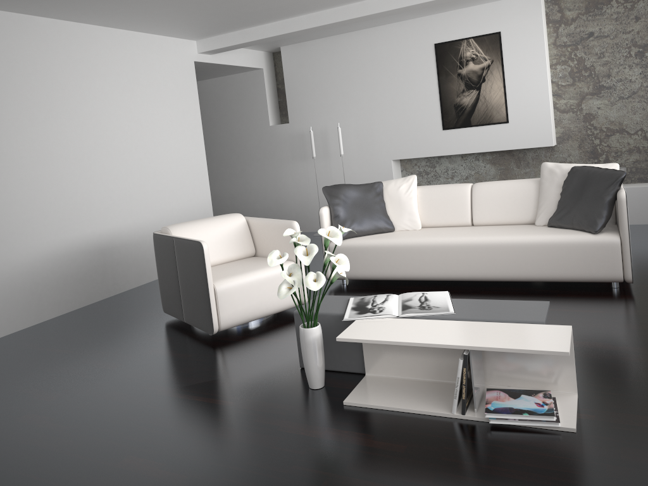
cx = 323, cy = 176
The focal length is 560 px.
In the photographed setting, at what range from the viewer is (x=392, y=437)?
2.22 metres

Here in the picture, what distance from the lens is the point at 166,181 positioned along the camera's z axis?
5.83 metres

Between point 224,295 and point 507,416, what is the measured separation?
6.38 ft

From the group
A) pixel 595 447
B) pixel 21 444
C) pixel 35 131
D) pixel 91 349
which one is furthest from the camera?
pixel 35 131

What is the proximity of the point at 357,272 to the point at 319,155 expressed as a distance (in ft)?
10.0

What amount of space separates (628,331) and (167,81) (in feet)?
15.7

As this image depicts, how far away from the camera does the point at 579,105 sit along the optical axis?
606 centimetres

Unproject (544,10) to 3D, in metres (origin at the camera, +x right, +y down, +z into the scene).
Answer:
(2.40, -1.80, 6.07)

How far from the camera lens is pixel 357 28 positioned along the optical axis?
266 inches

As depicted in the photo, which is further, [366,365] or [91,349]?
[91,349]

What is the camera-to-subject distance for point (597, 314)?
3.31 metres

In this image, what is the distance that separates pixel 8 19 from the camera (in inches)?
174

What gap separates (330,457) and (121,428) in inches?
41.2

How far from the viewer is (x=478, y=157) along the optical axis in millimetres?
6625

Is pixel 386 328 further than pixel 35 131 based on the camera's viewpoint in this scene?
No

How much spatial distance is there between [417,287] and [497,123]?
268 cm

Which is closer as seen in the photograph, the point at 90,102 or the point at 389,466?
the point at 389,466

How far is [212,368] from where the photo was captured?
10.3ft

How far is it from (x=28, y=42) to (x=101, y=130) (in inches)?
37.8

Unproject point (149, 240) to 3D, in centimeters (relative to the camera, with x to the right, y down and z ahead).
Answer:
(-175, 64, 557)

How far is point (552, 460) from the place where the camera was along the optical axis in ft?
6.43

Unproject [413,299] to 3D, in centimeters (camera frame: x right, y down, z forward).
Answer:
(47, 64, 290)

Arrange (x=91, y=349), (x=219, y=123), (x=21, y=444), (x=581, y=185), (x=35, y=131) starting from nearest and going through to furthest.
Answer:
(x=21, y=444) < (x=91, y=349) < (x=581, y=185) < (x=35, y=131) < (x=219, y=123)
